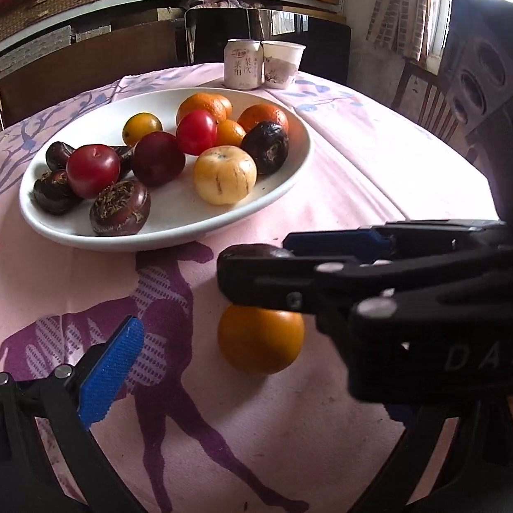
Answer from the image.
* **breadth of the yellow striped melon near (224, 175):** 4 cm
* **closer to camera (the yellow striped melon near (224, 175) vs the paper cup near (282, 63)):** The yellow striped melon
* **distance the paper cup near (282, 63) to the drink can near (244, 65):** 6 cm
